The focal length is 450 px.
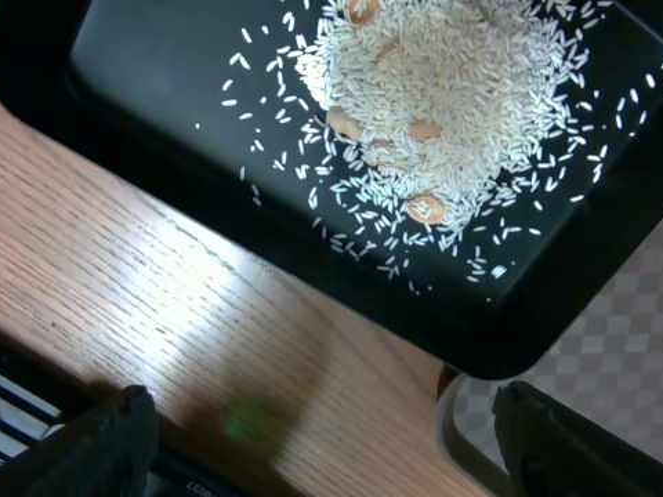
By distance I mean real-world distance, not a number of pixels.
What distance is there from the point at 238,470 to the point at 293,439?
43 mm

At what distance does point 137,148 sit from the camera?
0.698 ft

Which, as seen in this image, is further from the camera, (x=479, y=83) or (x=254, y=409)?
(x=254, y=409)

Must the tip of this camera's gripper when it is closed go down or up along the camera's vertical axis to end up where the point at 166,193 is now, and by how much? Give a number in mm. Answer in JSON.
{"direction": "up", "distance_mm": 58}

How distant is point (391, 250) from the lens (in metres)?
0.24

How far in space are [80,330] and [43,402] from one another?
0.04 meters

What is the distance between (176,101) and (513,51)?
0.520 feet

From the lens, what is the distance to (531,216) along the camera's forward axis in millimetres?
234

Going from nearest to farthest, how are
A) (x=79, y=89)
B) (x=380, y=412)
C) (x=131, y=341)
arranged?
(x=79, y=89)
(x=131, y=341)
(x=380, y=412)

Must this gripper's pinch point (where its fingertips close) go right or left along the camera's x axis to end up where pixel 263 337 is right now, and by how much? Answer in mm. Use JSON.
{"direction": "left", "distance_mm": 36}

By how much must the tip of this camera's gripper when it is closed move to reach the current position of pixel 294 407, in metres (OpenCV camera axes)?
(-0.019, 0.063, 0.175)

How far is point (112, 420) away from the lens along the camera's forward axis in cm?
7.6

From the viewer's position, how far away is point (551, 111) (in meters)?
0.22

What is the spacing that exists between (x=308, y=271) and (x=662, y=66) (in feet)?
0.63

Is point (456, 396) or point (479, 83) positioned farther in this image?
point (456, 396)

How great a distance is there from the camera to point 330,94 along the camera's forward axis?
21.1 cm

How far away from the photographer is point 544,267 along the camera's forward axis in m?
0.24

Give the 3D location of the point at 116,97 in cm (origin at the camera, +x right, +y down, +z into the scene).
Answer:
(-10.2, -7.2, 20.9)

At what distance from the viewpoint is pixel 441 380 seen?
266 mm

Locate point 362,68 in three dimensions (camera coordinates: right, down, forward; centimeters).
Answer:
(1.4, -8.3, 20.6)

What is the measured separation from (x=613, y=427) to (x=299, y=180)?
0.24m

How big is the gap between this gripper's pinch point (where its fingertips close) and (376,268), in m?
0.15

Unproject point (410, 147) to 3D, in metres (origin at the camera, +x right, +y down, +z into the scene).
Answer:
(0.038, -0.049, 0.218)

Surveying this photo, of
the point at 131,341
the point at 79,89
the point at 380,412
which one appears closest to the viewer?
the point at 79,89

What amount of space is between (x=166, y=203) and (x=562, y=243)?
0.643 ft

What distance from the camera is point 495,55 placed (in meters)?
0.21

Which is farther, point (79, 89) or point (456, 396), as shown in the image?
point (456, 396)
